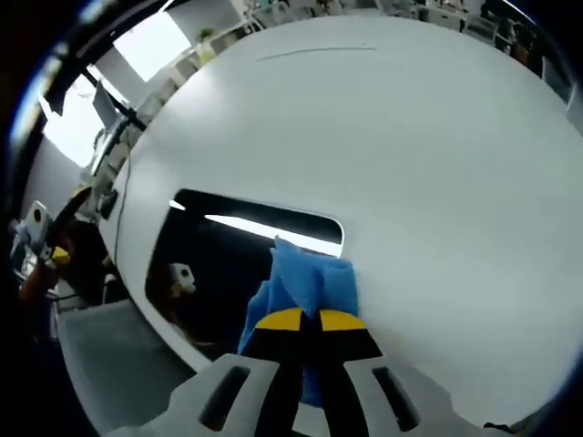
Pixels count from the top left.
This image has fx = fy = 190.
Query: depth from camera for pixel column 197, row 228
Answer in millimetres. Just the number.
Result: 190
Query: depth from camera for pixel column 250, row 236
Answer in millimetres. Just the number.
Result: 165
Query: depth from camera for pixel column 427, row 175
Answer in millimetres. Just the number.
Result: 139
Query: depth from camera for pixel column 320, row 294
Answer in millimetres. Just the number.
Result: 105
Query: depth from camera for pixel column 415, row 278
Answer in millimetres. Just the number.
Result: 118
Query: depth from camera for pixel column 406, row 355
Answer in millimetres. Just the number.
Result: 99
